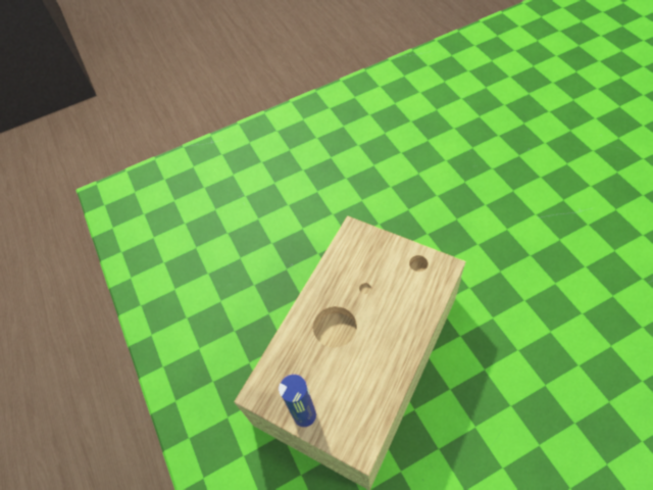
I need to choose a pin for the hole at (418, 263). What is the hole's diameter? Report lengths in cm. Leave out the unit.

1.5

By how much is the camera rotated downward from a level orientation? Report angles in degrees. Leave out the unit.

57

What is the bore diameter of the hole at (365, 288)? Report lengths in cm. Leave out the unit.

1.0

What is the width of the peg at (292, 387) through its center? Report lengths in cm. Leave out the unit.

1.6

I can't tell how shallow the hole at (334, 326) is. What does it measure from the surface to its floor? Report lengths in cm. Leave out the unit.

1.2

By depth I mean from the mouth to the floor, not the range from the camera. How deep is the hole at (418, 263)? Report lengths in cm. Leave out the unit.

0.9

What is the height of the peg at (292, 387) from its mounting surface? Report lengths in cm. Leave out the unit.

6.0

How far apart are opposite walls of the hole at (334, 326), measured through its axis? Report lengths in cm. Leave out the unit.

3.3

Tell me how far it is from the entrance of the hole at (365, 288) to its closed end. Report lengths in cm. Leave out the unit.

0.3

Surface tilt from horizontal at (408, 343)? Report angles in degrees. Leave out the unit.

0

